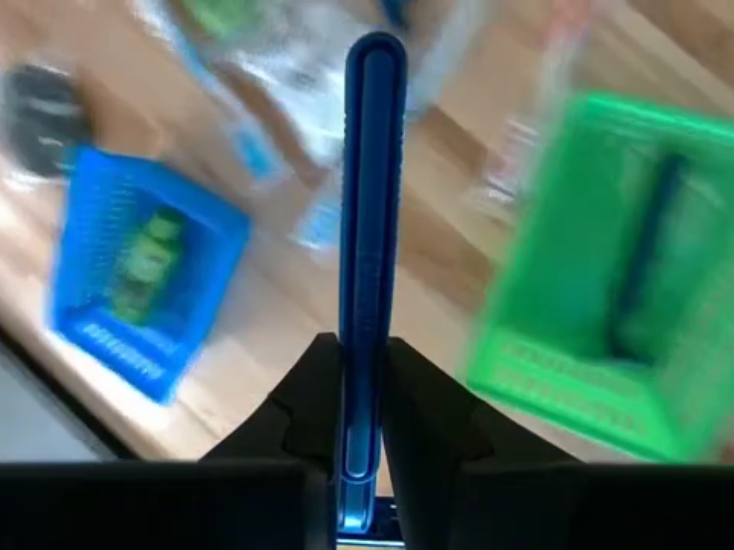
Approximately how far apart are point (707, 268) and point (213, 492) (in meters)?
0.294

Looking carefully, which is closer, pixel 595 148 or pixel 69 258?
pixel 595 148

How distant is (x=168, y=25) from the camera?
0.988ft

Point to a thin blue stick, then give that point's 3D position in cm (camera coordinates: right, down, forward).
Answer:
(373, 229), at (0.1, -0.8, 8.6)

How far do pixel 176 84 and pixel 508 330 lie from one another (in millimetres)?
264

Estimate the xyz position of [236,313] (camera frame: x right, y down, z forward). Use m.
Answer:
(-0.098, 0.029, 0.365)

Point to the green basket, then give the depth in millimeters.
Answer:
[618,336], 285 millimeters

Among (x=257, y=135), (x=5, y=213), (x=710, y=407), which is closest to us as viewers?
(x=710, y=407)

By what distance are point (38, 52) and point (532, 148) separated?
34.7 centimetres

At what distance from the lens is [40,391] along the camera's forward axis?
442 millimetres

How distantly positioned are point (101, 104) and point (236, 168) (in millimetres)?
117

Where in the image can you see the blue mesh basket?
(144, 266)

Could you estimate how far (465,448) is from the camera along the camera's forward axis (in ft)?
0.202

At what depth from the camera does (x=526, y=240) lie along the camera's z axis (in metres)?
0.286

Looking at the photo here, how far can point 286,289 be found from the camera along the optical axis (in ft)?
1.132

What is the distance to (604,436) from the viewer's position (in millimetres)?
261

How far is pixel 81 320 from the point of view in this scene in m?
0.362

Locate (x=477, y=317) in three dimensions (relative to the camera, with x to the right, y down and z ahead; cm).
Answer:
(6.7, 2.6, 31.1)

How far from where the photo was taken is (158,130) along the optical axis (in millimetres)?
333

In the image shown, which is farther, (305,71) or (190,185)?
(190,185)
